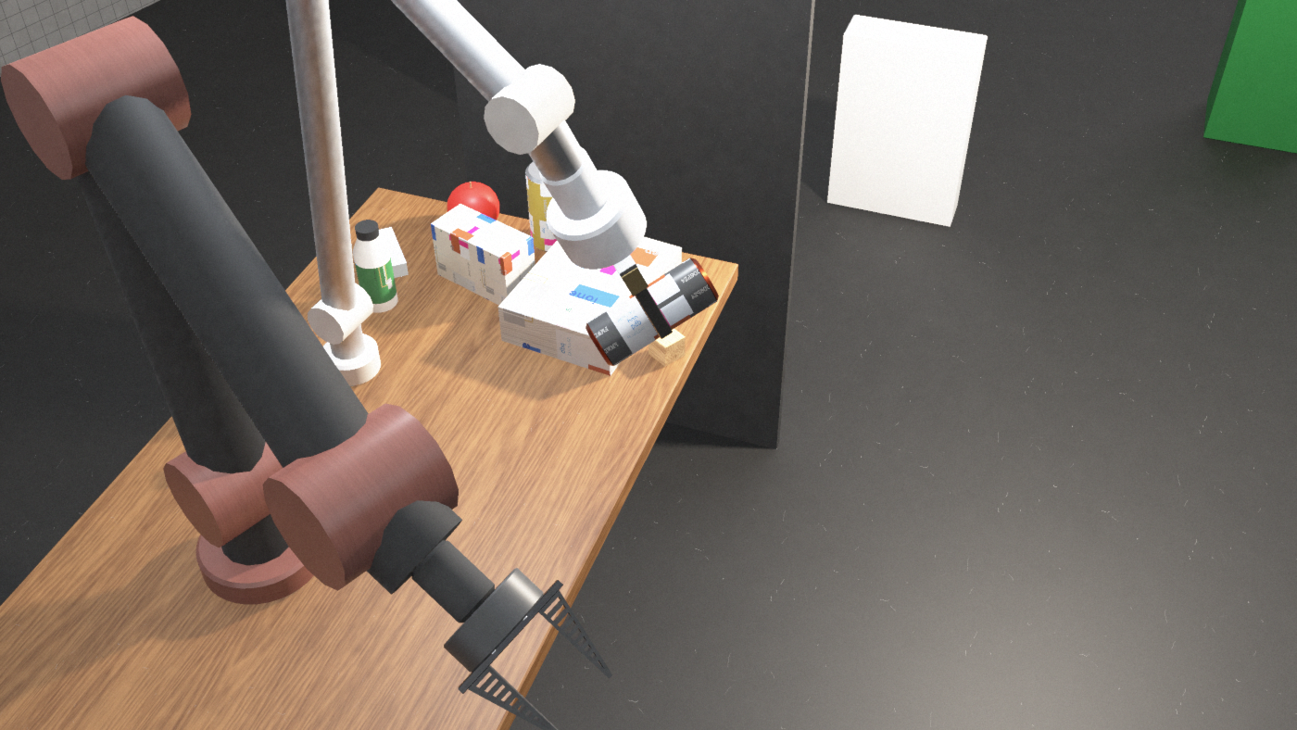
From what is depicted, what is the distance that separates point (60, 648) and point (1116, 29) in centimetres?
322.9

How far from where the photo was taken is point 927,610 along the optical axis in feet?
7.228

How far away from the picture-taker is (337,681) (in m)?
1.346

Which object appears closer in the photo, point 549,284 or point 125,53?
point 125,53

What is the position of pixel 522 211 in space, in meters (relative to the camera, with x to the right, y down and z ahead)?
(-0.220, -0.268, 2.323)

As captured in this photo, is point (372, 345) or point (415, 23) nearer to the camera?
point (415, 23)

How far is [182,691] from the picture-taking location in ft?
4.392

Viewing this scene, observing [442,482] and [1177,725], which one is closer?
[442,482]

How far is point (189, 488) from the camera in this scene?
132.5 cm

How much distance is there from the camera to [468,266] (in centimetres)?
178.3

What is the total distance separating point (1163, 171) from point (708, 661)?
1788 mm

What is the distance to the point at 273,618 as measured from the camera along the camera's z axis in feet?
4.612

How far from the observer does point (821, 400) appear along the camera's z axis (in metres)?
2.580

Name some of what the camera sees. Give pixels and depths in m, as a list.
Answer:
- cube (668, 348): 1.679 m
- box (481, 253): 1.748 m

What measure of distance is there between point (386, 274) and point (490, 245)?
14.3 cm

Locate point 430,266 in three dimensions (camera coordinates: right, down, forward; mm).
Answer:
(-305, -138, 1856)

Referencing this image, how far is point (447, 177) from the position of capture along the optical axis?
10.382ft

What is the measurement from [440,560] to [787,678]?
120.6cm
